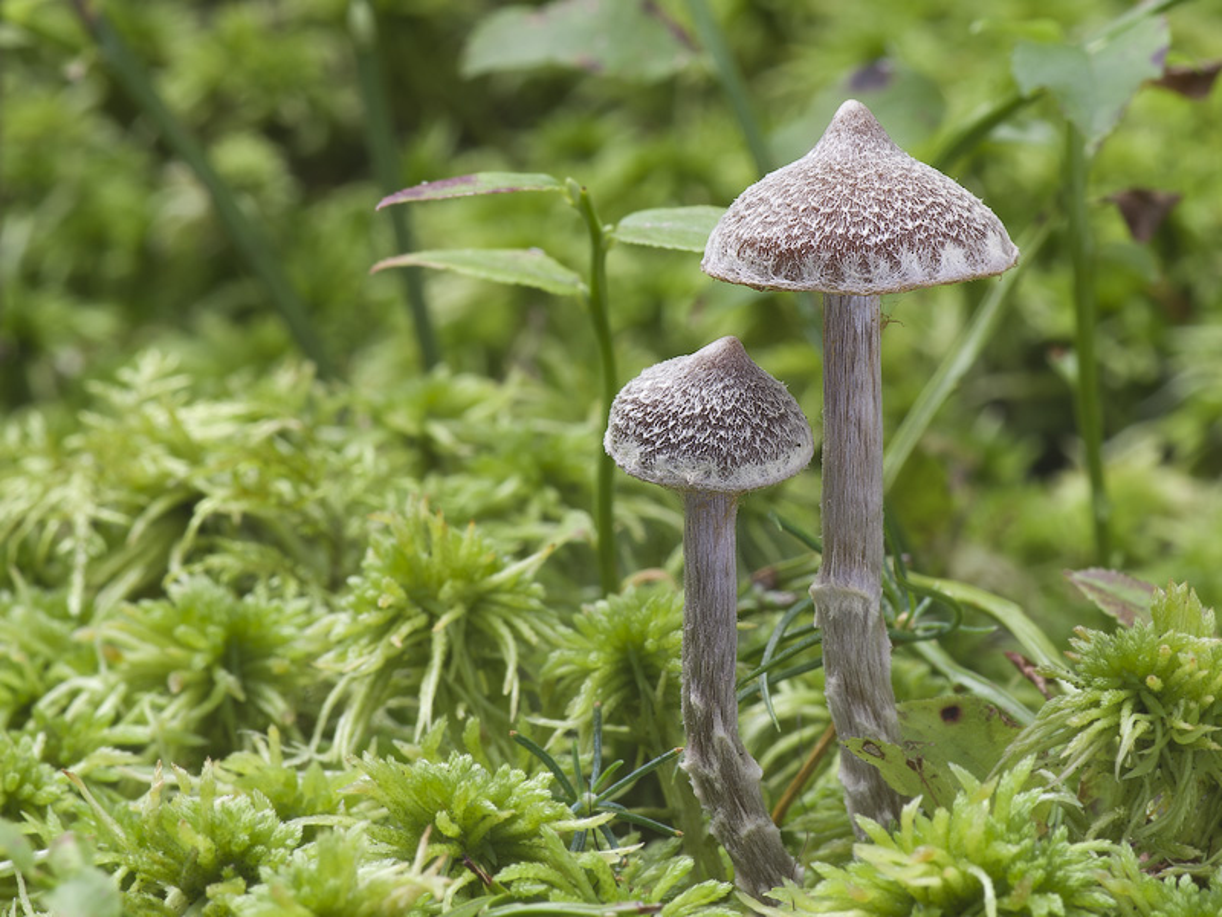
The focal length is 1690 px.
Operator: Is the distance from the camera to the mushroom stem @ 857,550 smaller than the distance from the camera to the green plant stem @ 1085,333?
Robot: Yes
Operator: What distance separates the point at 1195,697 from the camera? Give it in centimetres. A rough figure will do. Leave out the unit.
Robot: 18
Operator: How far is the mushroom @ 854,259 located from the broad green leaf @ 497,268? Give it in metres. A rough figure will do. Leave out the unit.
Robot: 0.06
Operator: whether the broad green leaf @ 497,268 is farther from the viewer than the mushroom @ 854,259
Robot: Yes
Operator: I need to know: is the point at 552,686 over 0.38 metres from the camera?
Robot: No
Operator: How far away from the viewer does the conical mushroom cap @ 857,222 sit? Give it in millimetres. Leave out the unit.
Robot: 166
